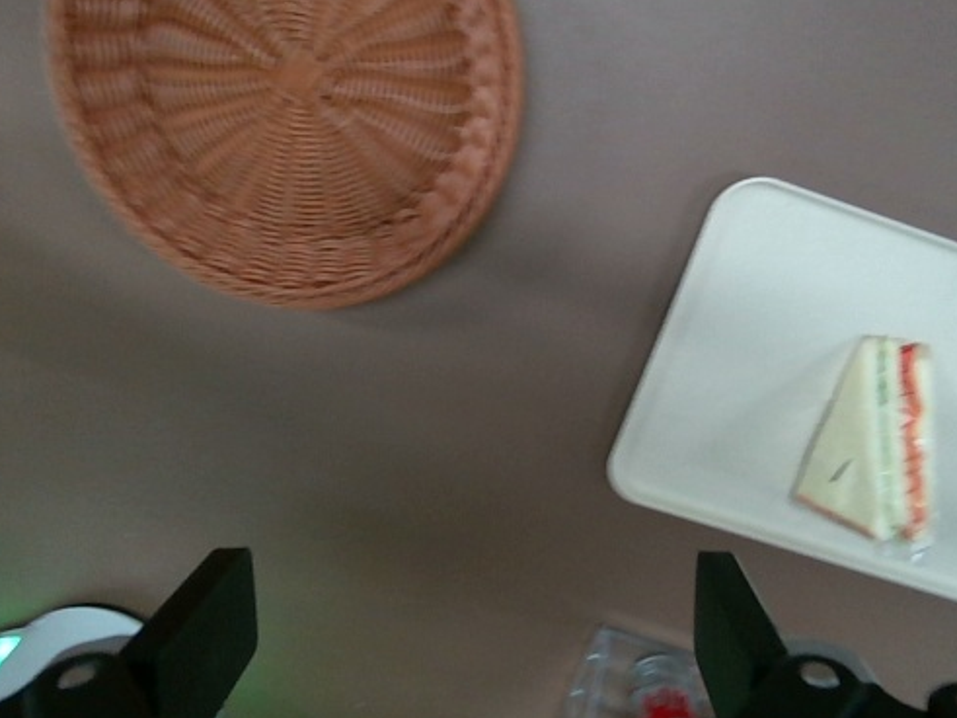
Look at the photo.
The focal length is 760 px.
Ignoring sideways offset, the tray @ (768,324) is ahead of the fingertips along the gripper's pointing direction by 38.8 centimetres.
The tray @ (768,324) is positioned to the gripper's right.
